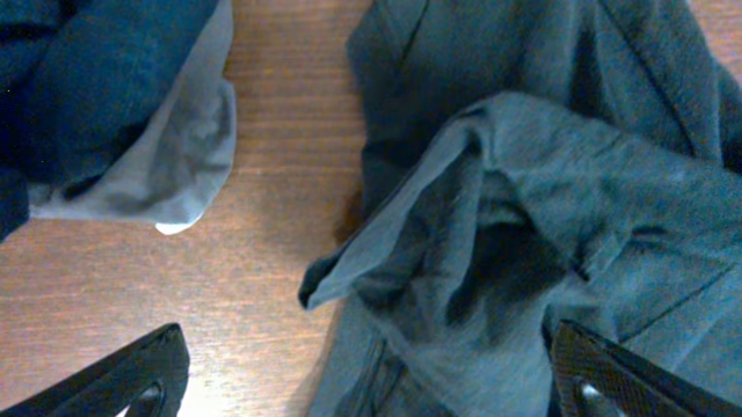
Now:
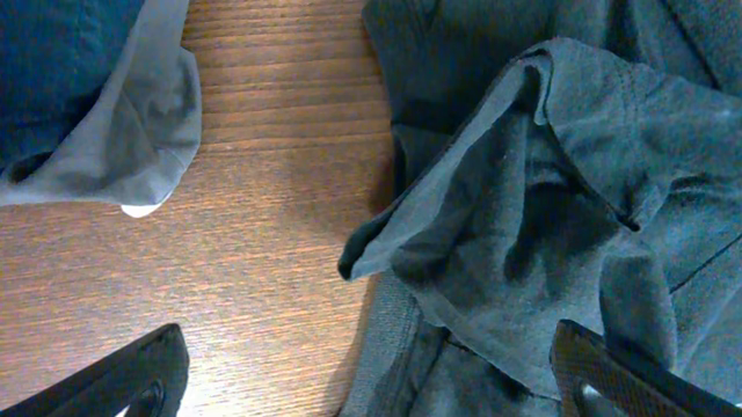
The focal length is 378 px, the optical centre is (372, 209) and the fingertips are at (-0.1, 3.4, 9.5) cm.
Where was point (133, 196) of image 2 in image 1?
[170, 216]
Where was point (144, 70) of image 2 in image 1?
[189, 98]
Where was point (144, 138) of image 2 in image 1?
[183, 162]
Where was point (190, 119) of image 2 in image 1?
[225, 145]
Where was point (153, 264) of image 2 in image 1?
[179, 279]
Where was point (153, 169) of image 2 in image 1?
[189, 192]
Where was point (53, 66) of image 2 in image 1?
[113, 98]
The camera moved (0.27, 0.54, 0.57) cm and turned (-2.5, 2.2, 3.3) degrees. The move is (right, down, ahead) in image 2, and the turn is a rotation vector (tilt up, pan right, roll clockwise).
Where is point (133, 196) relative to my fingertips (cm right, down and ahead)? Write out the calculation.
In image 1: (170, 216)
Lens distortion: small
Without the rotation = (170, 216) rotated by (2.5, -2.2, -3.3) degrees = (151, 212)
Parallax in x = 151 − 133 = 18 px
Pixels from centre = 151 − 372 = -221 px
Depth = (focal length × move right − pixels from centre × move ahead) ÷ parallax = (378 × 0.27 − (-221) × 0.57) ÷ 18 = (102.06 − (-125.97)) ÷ 18 = 228.03 ÷ 18 = 12.7 cm
Right of the camera = (x − centre x) × depth ÷ focal length = (133 − 372) × 12.7 ÷ 378 = -8.0 cm
Down from the camera = (y − centre y) × depth ÷ focal length = (196 − 209) × 12.7 ÷ 378 = -0.4 cm
From the fingertips = (right, down, depth) − fingertips = (-8.0, -0.4, 12.7) − (-0.1, 3.4, 9.5) = (-7.9, -3.8, 3.2) cm
Is that point where the fingertips would close? no
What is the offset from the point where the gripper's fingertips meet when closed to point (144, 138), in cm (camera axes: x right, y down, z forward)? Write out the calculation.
In image 1: (183, 162)
Lens distortion: small
Without the rotation = (183, 162) rotated by (2.5, -2.2, -3.3) degrees = (160, 156)
Parallax in y = 156 − 138 = 18 px
Pixels from centre = 156 − 209 = -53 px
Depth = (focal length × move down − pixels from centre × move ahead) ÷ parallax = (378 × 0.54 − (-53) × 0.57) ÷ 18 = (204.12 − (-30.21)) ÷ 18 = 234.33 ÷ 18 = 13.0 cm
Right of the camera = (x − centre x) × depth ÷ focal length = (144 − 372) × 13.0 ÷ 378 = -7.8 cm
Down from the camera = (y − centre y) × depth ÷ focal length = (138 − 209) × 13.0 ÷ 378 = -2.4 cm
From the fingertips = (right, down, depth) − fingertips = (-7.8, -2.4, 13.0) − (-0.1, 3.4, 9.5) = (-7.7, -5.8, 3.5) cm
Is that point where the fingertips would close? no
